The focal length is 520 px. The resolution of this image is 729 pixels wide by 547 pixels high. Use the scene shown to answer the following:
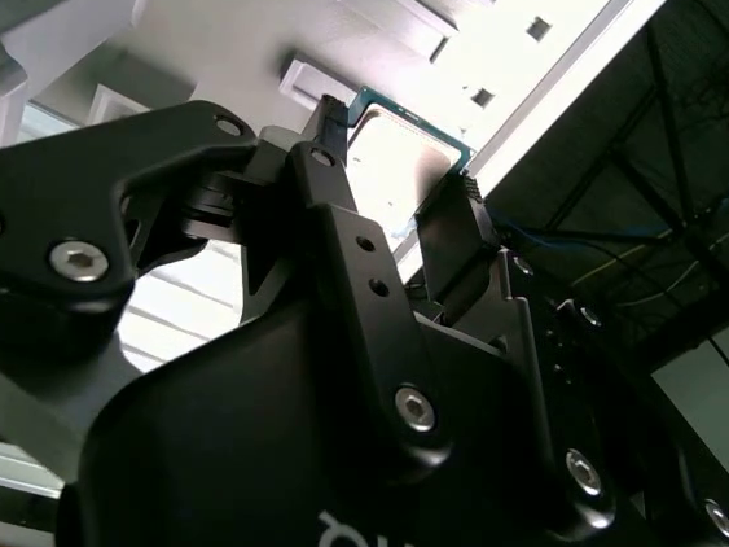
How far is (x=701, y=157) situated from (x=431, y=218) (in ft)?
4.434

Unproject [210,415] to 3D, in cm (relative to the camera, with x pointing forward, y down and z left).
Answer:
(6.2, 1.7, 1.9)

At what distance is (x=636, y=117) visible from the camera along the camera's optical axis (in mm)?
1137

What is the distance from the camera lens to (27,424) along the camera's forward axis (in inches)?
2.45

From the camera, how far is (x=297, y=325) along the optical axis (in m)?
0.080

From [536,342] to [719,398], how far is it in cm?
128.8

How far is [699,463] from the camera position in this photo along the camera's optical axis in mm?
97

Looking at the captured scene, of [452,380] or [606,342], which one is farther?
[606,342]

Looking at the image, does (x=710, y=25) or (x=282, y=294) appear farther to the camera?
(x=710, y=25)

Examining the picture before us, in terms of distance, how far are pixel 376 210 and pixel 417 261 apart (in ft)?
0.557

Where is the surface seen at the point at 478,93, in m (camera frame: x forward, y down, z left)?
(0.259, -0.091, -0.058)

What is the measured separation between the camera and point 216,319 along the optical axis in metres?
0.353

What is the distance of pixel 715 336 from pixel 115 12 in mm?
1293

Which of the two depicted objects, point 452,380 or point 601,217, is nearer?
point 452,380

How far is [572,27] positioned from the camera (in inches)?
9.41

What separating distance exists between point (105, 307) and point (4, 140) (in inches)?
3.22

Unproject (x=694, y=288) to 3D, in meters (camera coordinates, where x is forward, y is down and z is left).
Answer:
(1.484, 0.043, -0.951)

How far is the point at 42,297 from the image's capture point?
0.195ft

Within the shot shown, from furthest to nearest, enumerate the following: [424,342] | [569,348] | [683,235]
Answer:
1. [683,235]
2. [569,348]
3. [424,342]

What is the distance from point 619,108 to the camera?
1.135 meters

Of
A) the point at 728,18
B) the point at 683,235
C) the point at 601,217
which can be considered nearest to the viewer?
the point at 683,235

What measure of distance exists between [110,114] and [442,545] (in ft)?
0.709

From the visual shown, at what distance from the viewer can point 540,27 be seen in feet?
0.782
